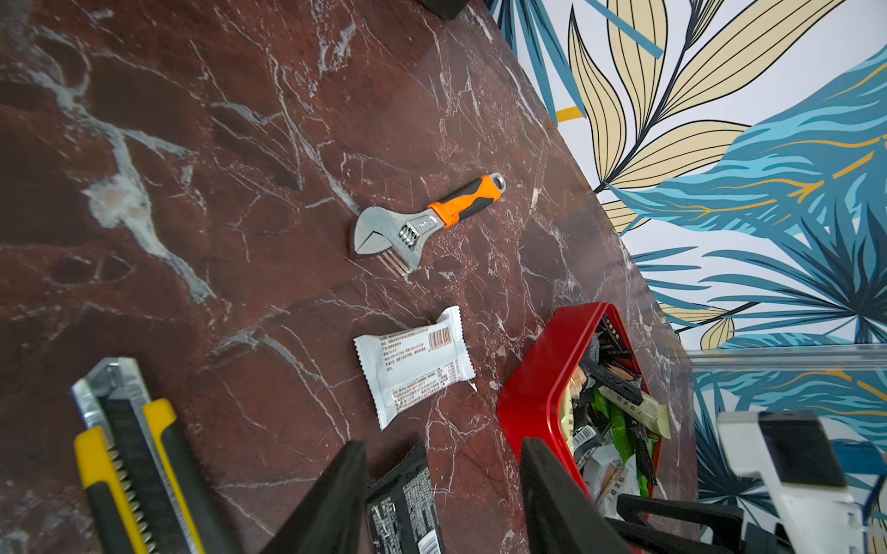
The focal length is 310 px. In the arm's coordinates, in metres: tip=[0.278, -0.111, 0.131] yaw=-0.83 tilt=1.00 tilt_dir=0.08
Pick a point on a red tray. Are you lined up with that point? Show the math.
Red tray: pixel (531, 393)
Where the gripper would land if lowered vertically: (299, 411)
Gap right in the image ≈ 0.177 m
Gap up in the image ≈ 0.001 m
Image right, in the arm's axes = (cos(yaw), sin(yaw)) = (cos(-0.83), sin(-0.83)) = (0.675, -0.738)
Image up, in the arm's axes = (-sin(yaw), cos(yaw)) = (0.738, 0.675)
Move = gap right · image right + gap up · image up = 0.177 · (0.675, -0.738) + 0.001 · (0.738, 0.675) = (0.120, -0.130) m
New position = tip + move = (0.278, -0.111) + (0.120, -0.130) = (0.398, -0.241) m
Length of the move = √(0.120² + (-0.130)²) = 0.177 m
Lined up (within 0.02 m)? 0.177 ≥ 0.02, so no
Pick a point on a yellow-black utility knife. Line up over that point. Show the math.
Yellow-black utility knife: pixel (155, 510)
Where the gripper would land if lowered vertically: (299, 411)
Gap right in the image ≈ -0.057 m
Gap up in the image ≈ -0.029 m
Image right, in the arm's axes = (cos(yaw), sin(yaw)) = (cos(-0.83), sin(-0.83)) = (0.675, -0.738)
Image up, in the arm's axes = (-sin(yaw), cos(yaw)) = (0.738, 0.675)
Move = gap right · image right + gap up · image up = -0.057 · (0.675, -0.738) + (-0.029) · (0.738, 0.675) = (-0.060, 0.022) m
New position = tip + move = (0.278, -0.111) + (-0.060, 0.022) = (0.218, -0.089) m
Length of the move = √((-0.060)² + 0.022²) = 0.064 m
Lined up before the move (within 0.02 m)? 0.064 ≥ 0.02, so no
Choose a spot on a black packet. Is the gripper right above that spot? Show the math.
Black packet: pixel (402, 514)
Where the gripper would land if lowered vertically: (299, 411)
Gap right in the image ≈ 0.062 m
Gap up in the image ≈ -0.060 m
Image right, in the arm's axes = (cos(yaw), sin(yaw)) = (cos(-0.83), sin(-0.83)) = (0.675, -0.738)
Image up, in the arm's axes = (-sin(yaw), cos(yaw)) = (0.738, 0.675)
Move = gap right · image right + gap up · image up = 0.062 · (0.675, -0.738) + (-0.060) · (0.738, 0.675) = (-0.002, -0.086) m
New position = tip + move = (0.278, -0.111) + (-0.002, -0.086) = (0.276, -0.197) m
Length of the move = √((-0.002)² + (-0.086)²) = 0.086 m
Lined up (within 0.02 m)? 0.086 ≥ 0.02, so no
